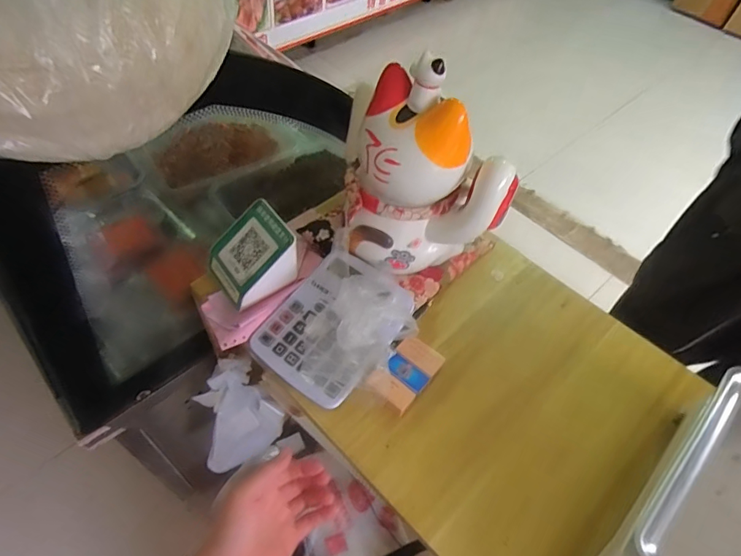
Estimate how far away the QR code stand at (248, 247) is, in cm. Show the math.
Opposite edges: (222, 290), (291, 229)
Actual span ≈ 12.2 cm
Span in the image = √((291 - 222)² + (290 - 229)²) = 92 px
Focal length ≈ 450 px
Distance = focal length × actual span / span in the image = 450 × 12.2 / 92 = 59.7 cm
